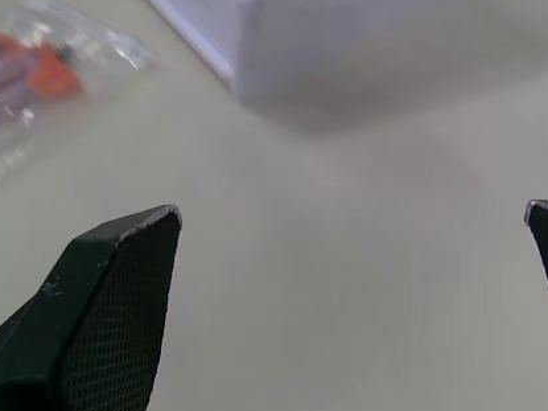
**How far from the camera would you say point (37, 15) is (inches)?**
The camera sees point (37, 15) at a depth of 11.7in.

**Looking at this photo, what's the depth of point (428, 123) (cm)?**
Point (428, 123) is at a depth of 27.8cm.

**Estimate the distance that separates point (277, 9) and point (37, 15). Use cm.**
Between point (277, 9) and point (37, 15), the distance is 14.7cm.

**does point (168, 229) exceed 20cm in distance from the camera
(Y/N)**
N

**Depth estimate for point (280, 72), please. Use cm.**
The distance between the lens and point (280, 72) is 28.6cm.

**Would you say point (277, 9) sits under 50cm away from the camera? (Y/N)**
Y

